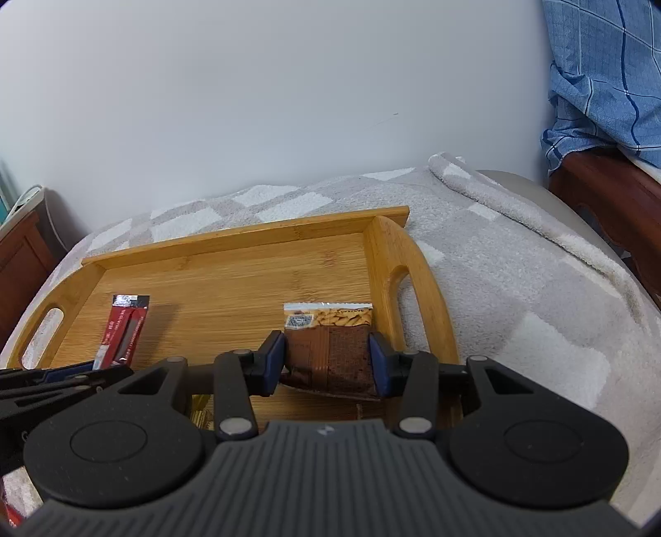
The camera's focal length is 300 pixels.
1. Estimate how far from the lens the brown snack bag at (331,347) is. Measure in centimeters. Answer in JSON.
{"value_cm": 13.0}
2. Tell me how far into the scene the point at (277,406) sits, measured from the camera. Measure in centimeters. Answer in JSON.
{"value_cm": 15.3}
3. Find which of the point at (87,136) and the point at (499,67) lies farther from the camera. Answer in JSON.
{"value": "point at (87,136)"}
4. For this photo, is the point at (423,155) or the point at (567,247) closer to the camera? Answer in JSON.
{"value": "point at (567,247)"}
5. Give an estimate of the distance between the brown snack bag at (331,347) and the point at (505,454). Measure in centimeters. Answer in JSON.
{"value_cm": 9.2}
